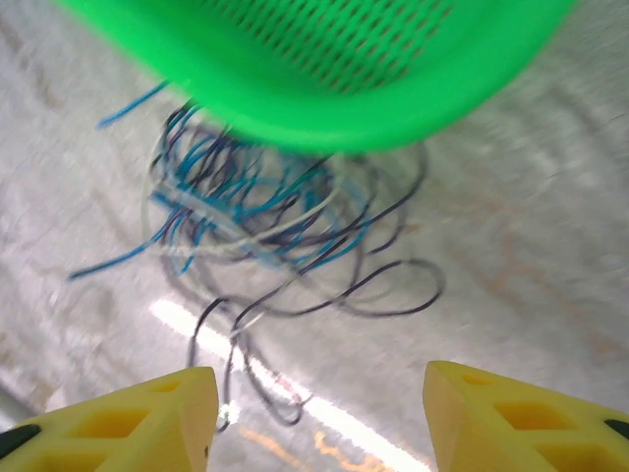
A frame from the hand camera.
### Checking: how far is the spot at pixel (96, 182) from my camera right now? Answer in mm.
It's 229 mm away.

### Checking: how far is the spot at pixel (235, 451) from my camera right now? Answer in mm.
It's 201 mm away.

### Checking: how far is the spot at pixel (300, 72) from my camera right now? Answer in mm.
It's 203 mm away.

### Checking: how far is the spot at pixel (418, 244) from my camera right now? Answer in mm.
It's 189 mm away.

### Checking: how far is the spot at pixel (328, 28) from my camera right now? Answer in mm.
It's 202 mm away.

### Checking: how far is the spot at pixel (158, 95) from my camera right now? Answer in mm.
It's 224 mm away.

